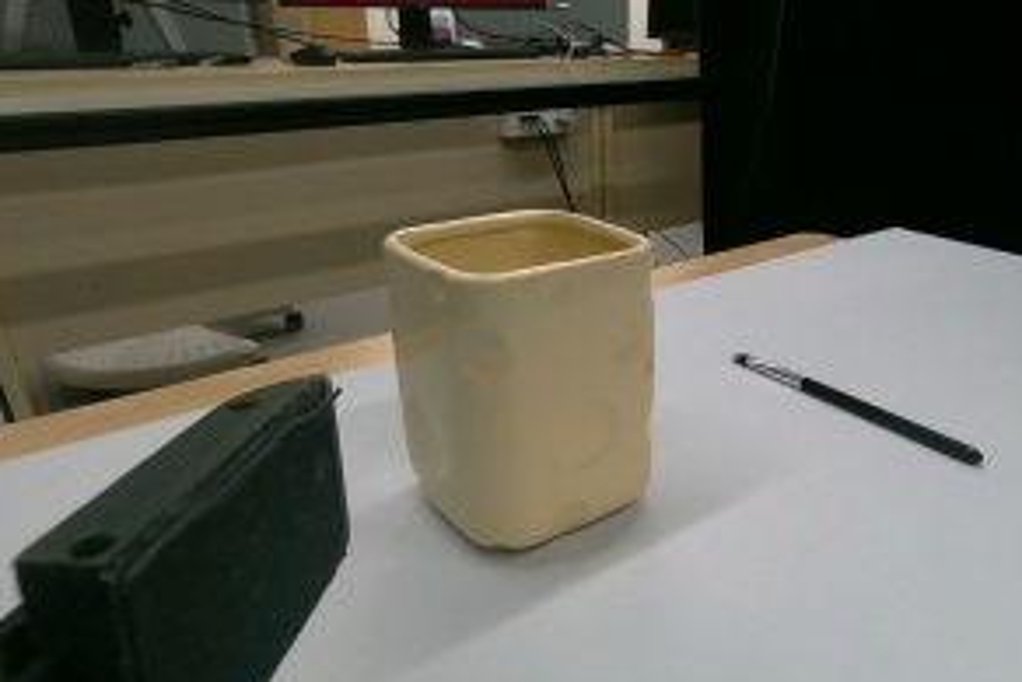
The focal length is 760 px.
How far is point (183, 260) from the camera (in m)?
1.326
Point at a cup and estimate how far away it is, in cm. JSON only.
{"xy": [519, 372], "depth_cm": 24.6}
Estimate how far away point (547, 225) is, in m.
0.319
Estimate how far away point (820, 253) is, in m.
0.671
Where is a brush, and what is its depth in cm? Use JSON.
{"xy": [862, 410], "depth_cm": 38.0}
